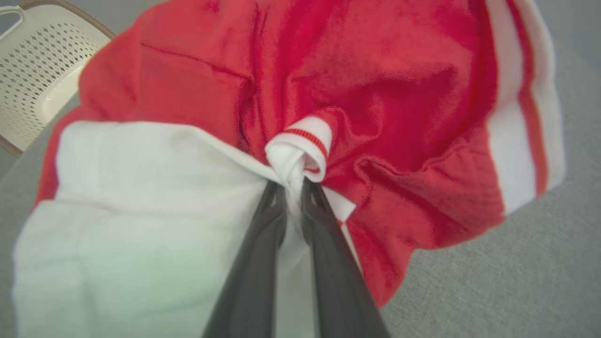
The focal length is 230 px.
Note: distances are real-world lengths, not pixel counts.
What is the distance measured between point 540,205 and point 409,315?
0.117 meters

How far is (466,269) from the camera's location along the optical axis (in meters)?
0.134

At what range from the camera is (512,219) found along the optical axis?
14.4cm

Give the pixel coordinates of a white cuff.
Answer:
(300, 146)

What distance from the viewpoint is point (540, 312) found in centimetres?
13.0

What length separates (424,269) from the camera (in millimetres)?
134

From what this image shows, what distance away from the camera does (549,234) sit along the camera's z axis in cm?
14.3

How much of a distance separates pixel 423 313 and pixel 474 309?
32mm

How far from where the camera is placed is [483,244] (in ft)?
0.454

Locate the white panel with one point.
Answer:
[141,188]

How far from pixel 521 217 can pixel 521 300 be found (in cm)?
5.1

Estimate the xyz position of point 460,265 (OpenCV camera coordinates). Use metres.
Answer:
(0.096, 0.062, 0.135)

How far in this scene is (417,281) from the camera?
0.132m

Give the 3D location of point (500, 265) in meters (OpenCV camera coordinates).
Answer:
(0.123, 0.063, 0.136)

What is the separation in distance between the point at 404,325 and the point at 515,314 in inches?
2.77

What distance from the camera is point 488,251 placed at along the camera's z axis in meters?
0.138
